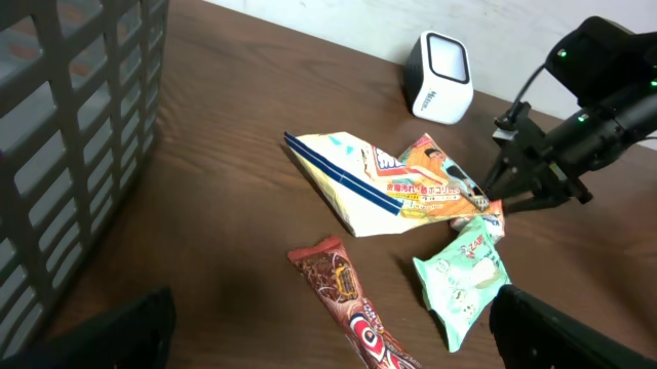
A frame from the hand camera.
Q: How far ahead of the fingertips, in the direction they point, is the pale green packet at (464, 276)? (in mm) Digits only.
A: 161
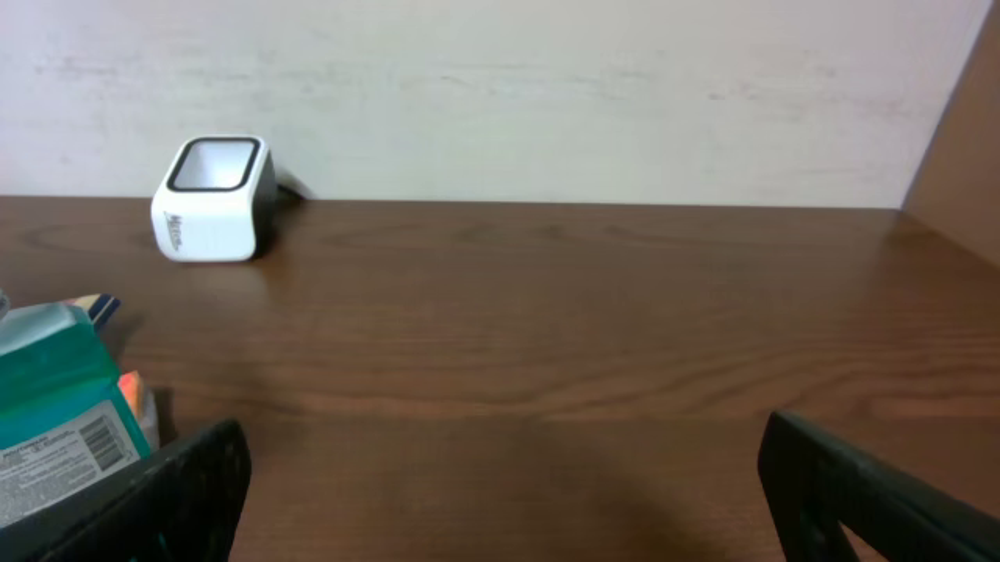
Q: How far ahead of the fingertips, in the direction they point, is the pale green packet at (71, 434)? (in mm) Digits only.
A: 77
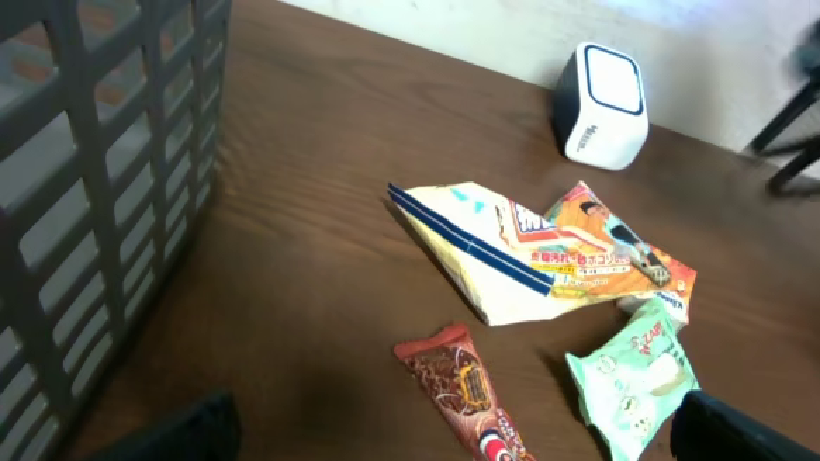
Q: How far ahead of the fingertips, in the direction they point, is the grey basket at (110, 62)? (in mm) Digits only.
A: 58
